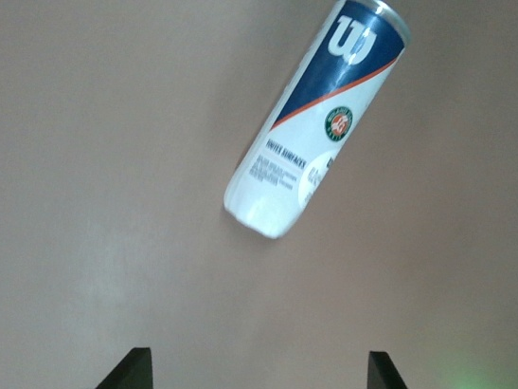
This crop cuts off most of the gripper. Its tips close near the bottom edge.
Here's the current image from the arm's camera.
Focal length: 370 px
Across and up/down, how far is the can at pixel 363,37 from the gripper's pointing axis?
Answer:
To center the can at pixel 363,37 on the tool axis, the gripper moves 0.075 metres right and 0.207 metres up.
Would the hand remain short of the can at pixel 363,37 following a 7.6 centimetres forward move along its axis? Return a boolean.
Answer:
True
